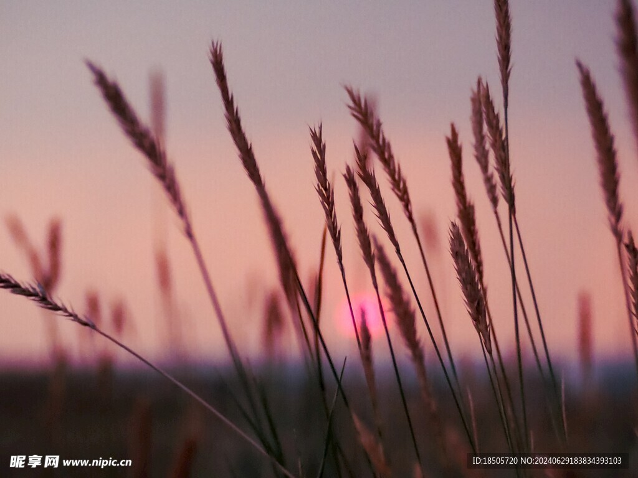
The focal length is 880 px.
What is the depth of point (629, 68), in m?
0.28
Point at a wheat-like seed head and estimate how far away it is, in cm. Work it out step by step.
Pixel: (256, 175)
Edges: (212, 45), (294, 295)
Size in pixels = sqrt((294 - 212)**2 + (295 - 45)**2) = 263 px
True size ~ 9.5 cm
Distance = focal length * true size / size in pixels = 880 * 9.5 / 263 = 31.8 cm
